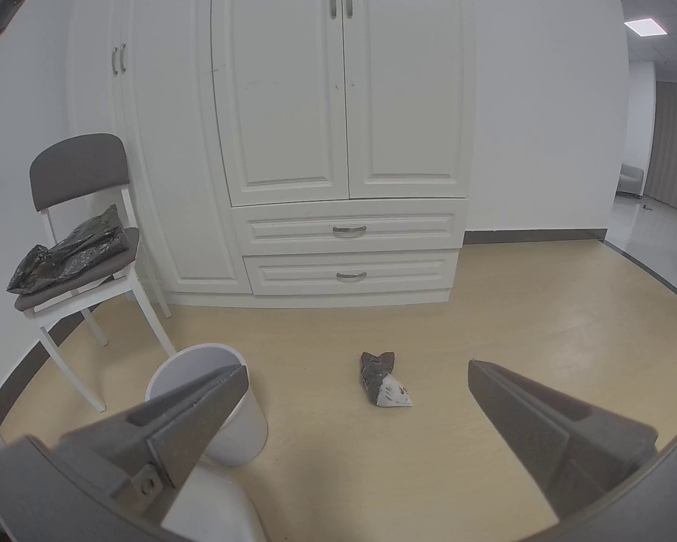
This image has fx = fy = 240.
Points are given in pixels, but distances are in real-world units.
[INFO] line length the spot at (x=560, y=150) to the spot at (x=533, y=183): 30.5 centimetres.
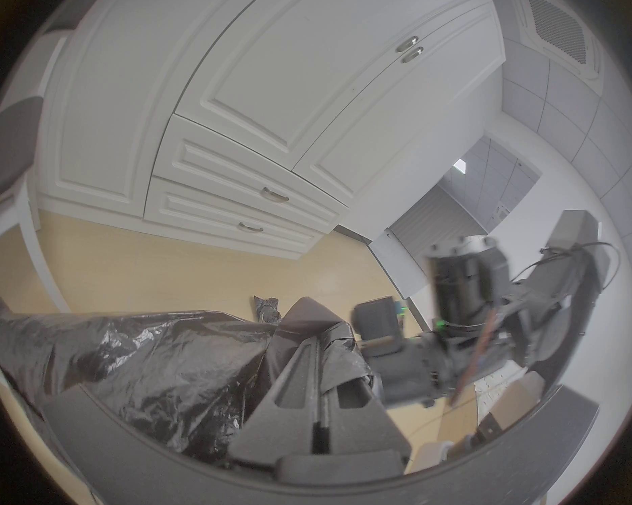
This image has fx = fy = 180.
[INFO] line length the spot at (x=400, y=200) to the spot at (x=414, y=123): 165.1 centimetres.
